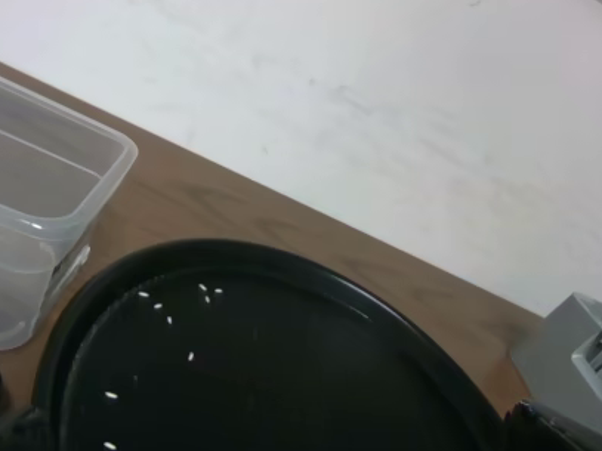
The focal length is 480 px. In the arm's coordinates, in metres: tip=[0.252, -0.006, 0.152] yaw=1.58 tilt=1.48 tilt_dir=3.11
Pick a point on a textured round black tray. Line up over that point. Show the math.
Textured round black tray: pixel (253, 399)
Where the gripper would land: below the picture
Offset right in the picture ~ 0.064 m
Offset up in the picture ~ 0.159 m
Picture right, in the arm's axes = (cos(yaw), sin(yaw)) = (cos(1.58), sin(1.58)) = (-0.009, 1.000)
Picture up, in the arm's axes = (-sin(yaw), cos(yaw)) = (-1.000, -0.009)
Move = offset right * picture right + offset up * picture up = 0.064 * (-0.009, 1.000) + 0.159 * (-1.000, -0.009) = (-0.160, 0.063) m
Target = tip + move = (0.252, -0.006) + (-0.160, 0.063) = (0.092, 0.057) m
Distance to move = sqrt((-0.160)**2 + 0.063**2) = 0.172 m
Lined up before the move (within 0.02 m)? 0.172 >= 0.02, so no
